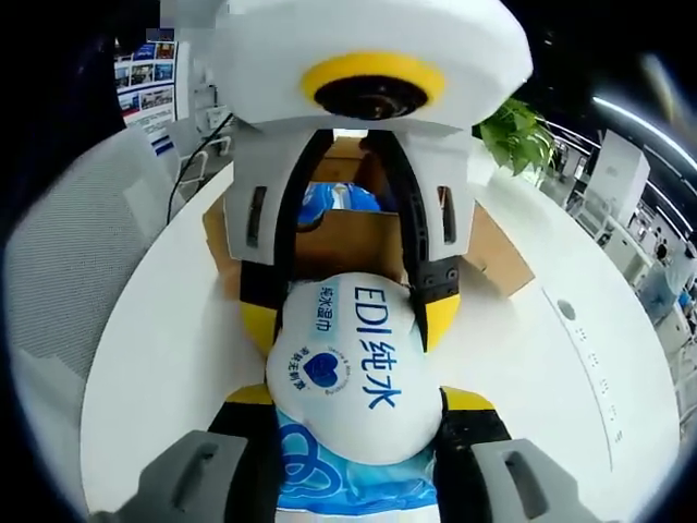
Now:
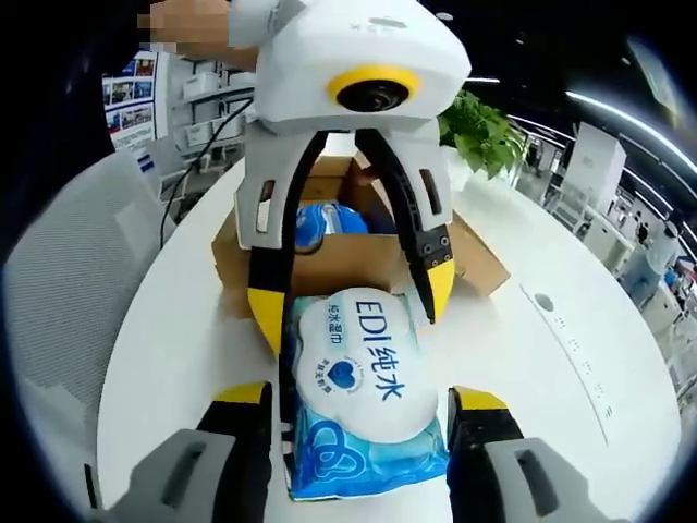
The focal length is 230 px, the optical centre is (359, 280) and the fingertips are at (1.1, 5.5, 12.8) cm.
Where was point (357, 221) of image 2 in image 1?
[369, 200]
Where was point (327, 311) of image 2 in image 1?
[318, 293]
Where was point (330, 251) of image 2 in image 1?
[335, 227]
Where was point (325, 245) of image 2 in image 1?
[327, 221]
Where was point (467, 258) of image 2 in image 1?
[489, 253]
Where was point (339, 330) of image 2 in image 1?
[328, 316]
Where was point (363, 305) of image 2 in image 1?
[362, 291]
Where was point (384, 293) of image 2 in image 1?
[391, 282]
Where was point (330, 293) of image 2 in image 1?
[326, 276]
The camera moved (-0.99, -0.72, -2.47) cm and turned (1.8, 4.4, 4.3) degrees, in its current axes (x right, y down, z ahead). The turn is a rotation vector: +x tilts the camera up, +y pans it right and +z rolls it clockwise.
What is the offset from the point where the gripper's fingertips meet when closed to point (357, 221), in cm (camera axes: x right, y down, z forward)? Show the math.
Same point in image 1: (369, 200)
Lens distortion: too large to triangulate
Depth by eye ≈ 25.3 cm
Right of the camera ≈ -0.3 cm
Down from the camera ≈ -6.7 cm
Offset = (right, down, depth) − fingertips = (-0.3, -6.7, 25.3) − (1.1, 5.5, 12.8) = (-1.4, -12.2, 12.5) cm
Between the fingers? no
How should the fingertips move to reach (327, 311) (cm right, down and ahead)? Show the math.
Same point in image 1: (318, 293)
Lens distortion: small
With the camera's turn undone = (318, 293) rotated by (-1.8, -4.4, -4.3) degrees = (301, 304)
Shift in x = 301 − 327 = -26 px
Pixels from centre = 301 − 359 = -58 px
Depth = (focal length × move right − pixels from centre × move ahead) ÷ shift = (230 × (-0.99) − (-58) × (-2.47)) ÷ (-26) = (-227.7 − 143.26) ÷ (-26) = -370.96 ÷ (-26) = 14.3 cm
Right of the camera = (x − centre x) × depth ÷ focal length = (327 − 359) × 14.3 ÷ 230 = -2.0 cm
Down from the camera = (y − centre y) × depth ÷ focal length = (311 − 280) × 14.3 ÷ 230 = 1.9 cm
Offset = (right, down, depth) − fingertips = (-2.0, 1.9, 14.3) − (1.1, 5.5, 12.8) = (-3.1, -3.6, 1.5) cm
Between the fingers? no
